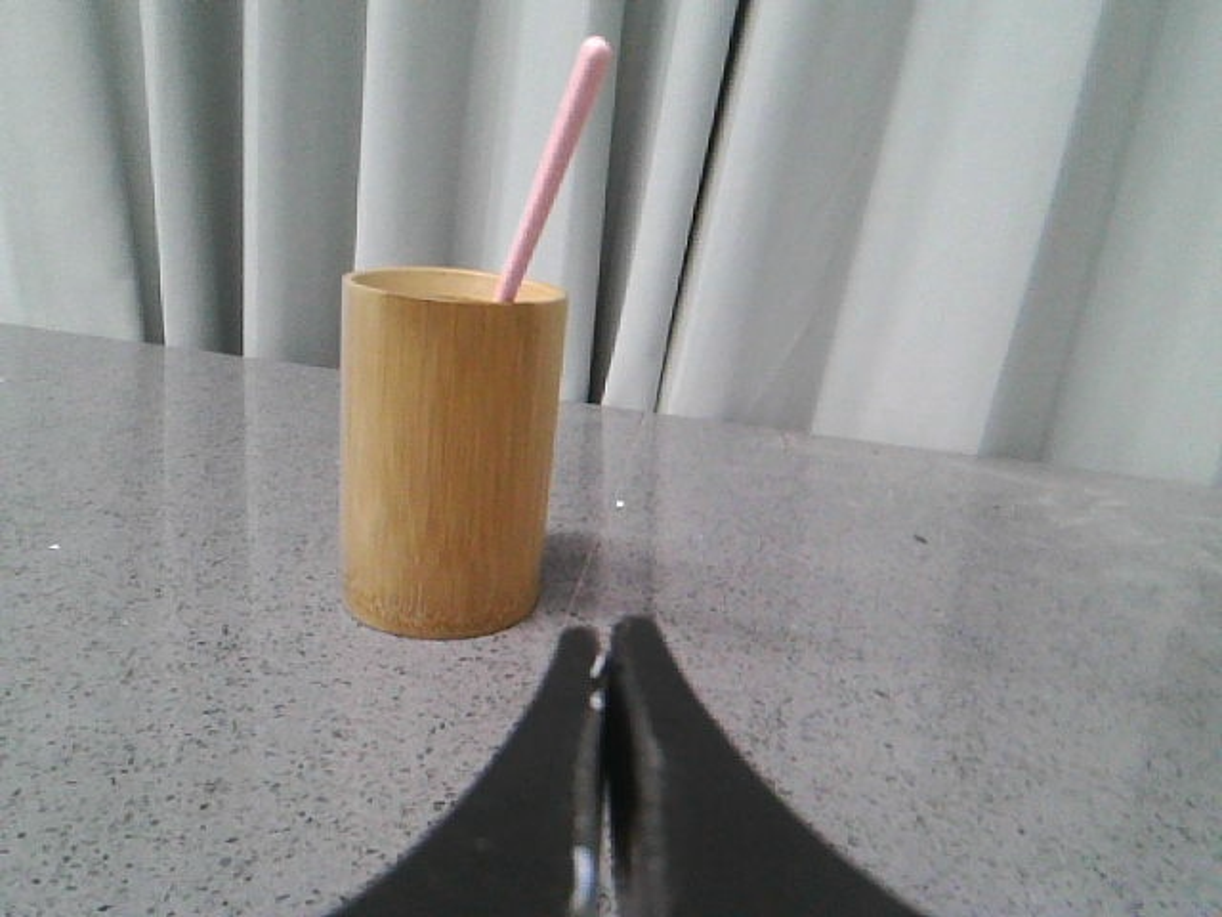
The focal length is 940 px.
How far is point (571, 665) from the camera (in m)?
0.099
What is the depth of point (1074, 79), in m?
0.600
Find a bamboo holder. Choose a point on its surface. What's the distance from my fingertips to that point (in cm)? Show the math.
Where the fingertips would meet: at (628, 694), depth ≈ 11.7 cm
Bamboo holder: at (451, 371), depth ≈ 31.8 cm
Forward = object depth − fingertip depth = 31.8 − 11.7 = 20.1 cm
Right of the fingertips ≈ -5.5 cm
Down from the fingertips ≈ -5.4 cm
Straight-line distance = √(forward² + right² + down²) = √(20.1² + (-5.5)² + (-5.4)²) = 21.5 cm
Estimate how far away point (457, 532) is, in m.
0.337
